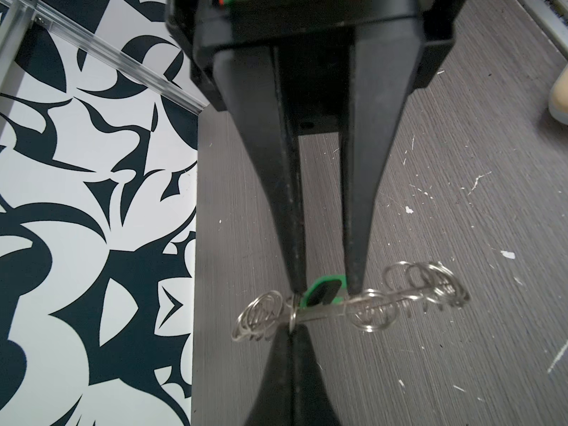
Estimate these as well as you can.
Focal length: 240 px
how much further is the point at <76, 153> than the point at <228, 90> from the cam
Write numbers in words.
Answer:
Forty-six centimetres.
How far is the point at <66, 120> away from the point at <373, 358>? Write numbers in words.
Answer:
Seventy-four centimetres.
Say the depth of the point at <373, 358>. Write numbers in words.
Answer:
Thirty-one centimetres.
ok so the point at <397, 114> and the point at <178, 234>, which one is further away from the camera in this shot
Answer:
The point at <178, 234>.
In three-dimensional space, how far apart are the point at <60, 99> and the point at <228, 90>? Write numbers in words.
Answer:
Seventy centimetres.
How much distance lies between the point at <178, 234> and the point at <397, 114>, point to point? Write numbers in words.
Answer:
Sixty-seven centimetres.
